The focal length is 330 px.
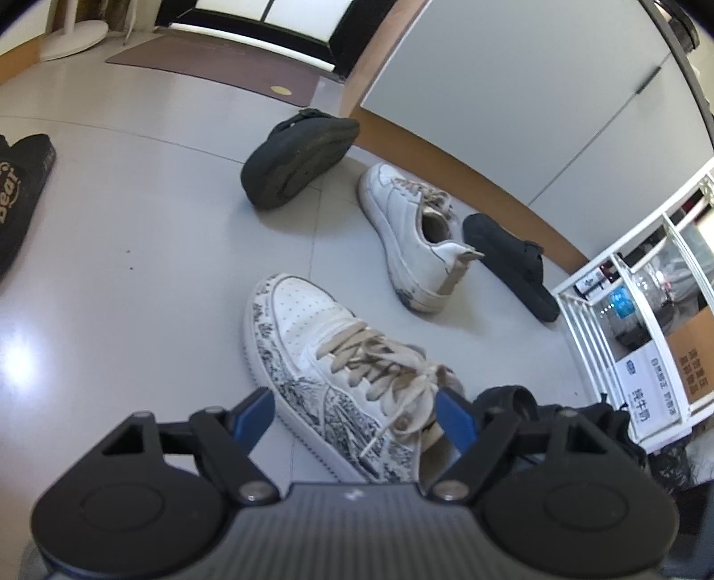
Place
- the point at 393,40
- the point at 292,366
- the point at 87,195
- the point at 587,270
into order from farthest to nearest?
the point at 587,270 → the point at 393,40 → the point at 87,195 → the point at 292,366

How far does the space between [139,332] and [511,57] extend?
74.1 centimetres

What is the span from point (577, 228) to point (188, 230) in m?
0.959

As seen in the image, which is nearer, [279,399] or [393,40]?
[279,399]

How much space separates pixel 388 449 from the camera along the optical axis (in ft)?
0.710

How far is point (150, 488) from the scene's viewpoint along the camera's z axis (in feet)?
0.169

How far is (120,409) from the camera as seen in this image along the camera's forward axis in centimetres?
21.6

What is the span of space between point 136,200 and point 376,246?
345 mm

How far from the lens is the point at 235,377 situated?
0.284m

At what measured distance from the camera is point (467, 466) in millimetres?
68

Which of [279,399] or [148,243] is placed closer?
[279,399]

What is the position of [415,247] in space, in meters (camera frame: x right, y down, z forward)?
(0.080, -0.084, 0.403)

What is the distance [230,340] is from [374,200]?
317 millimetres

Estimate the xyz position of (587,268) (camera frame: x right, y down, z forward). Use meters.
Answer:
(0.523, -0.101, 0.588)

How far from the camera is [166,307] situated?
11.19 inches

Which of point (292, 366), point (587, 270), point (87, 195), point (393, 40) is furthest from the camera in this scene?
point (587, 270)

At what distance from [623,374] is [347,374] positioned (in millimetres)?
858

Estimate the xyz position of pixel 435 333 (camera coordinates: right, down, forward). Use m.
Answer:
(0.116, 0.028, 0.443)

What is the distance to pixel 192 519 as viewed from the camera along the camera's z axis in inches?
1.80

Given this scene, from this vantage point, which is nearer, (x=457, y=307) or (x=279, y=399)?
(x=279, y=399)

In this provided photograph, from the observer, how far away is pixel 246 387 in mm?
284

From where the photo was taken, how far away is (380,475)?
0.220 metres

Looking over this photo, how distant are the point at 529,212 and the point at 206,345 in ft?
2.678
